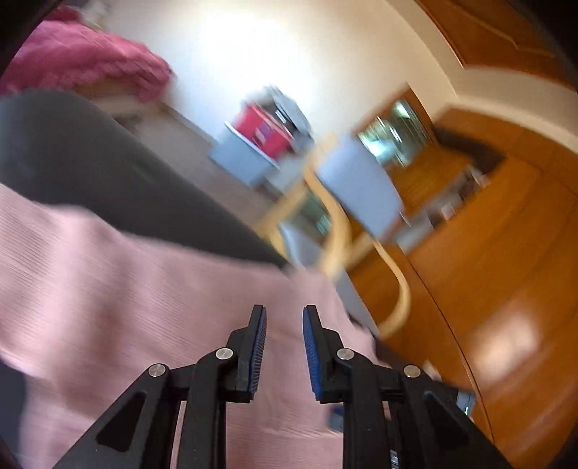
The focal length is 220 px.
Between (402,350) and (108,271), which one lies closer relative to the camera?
(108,271)

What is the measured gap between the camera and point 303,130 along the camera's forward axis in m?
1.747

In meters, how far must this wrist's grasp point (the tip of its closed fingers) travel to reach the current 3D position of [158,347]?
0.098

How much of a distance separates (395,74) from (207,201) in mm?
2701

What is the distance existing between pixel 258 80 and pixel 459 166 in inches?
89.89

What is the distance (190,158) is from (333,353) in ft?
5.913

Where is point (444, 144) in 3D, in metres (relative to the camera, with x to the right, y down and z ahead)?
(1.974, -1.320, 1.983)

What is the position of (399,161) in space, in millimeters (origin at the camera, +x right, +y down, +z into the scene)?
(1576, -1243, 2591)

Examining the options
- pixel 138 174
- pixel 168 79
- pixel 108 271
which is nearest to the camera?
pixel 108 271

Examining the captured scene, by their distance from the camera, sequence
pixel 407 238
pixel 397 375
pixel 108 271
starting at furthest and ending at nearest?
pixel 407 238, pixel 108 271, pixel 397 375

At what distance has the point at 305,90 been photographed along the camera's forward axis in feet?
5.971

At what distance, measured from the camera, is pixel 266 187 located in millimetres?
2408

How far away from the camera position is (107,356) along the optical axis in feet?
0.337

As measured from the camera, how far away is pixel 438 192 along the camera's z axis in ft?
6.153

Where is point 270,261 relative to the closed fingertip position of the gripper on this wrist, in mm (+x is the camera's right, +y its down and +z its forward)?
(-22, -20, 228)

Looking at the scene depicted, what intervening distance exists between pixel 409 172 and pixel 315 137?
1.272 meters

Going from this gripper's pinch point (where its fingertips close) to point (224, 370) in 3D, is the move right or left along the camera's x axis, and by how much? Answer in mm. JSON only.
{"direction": "left", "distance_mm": 22}

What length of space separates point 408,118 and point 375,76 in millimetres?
756

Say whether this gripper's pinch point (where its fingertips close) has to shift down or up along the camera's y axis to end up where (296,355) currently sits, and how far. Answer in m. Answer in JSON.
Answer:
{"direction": "down", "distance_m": 0.079}

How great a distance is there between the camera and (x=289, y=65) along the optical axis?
164.2 centimetres

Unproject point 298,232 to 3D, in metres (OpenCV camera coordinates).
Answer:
(0.054, -0.074, 0.836)

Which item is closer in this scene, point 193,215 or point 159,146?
point 193,215

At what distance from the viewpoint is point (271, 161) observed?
187.5 centimetres

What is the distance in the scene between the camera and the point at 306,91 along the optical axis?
1824 millimetres

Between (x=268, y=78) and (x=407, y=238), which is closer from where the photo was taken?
(x=268, y=78)

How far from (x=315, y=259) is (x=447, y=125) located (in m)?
2.546

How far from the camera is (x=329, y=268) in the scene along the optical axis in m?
0.472
